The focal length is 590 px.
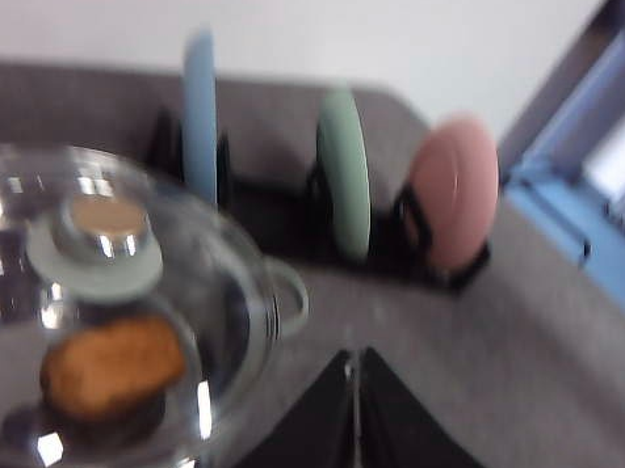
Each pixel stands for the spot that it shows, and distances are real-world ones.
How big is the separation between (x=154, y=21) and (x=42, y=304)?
48.9cm

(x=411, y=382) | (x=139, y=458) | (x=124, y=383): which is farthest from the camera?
(x=411, y=382)

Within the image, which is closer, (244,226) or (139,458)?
(139,458)

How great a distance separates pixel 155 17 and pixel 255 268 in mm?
514

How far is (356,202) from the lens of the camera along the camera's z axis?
585 millimetres

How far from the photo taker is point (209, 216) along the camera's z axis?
46.0 centimetres

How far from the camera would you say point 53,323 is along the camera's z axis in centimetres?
47.4

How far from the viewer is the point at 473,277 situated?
2.452ft

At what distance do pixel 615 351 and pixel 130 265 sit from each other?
2.417 feet

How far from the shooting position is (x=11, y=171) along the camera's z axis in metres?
0.414

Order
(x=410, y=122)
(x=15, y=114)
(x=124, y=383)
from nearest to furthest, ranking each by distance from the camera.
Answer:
(x=124, y=383) → (x=15, y=114) → (x=410, y=122)

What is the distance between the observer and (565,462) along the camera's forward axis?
622 mm

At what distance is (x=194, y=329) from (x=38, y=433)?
0.122 m

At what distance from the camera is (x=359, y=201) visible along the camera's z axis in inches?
23.02

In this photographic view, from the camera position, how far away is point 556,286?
89.7 centimetres

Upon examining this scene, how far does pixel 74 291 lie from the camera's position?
325 millimetres

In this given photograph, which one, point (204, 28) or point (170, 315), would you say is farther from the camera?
point (204, 28)

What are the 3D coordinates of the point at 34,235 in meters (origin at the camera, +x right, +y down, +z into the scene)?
(-0.150, 0.001, 0.340)

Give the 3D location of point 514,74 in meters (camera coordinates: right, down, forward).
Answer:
(0.534, -0.426, 1.540)

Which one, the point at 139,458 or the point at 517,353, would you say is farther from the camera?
the point at 517,353

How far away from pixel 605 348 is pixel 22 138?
78.3 cm

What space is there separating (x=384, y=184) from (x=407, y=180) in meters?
0.132

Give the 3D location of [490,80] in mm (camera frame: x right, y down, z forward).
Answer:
(457, -396, 1497)
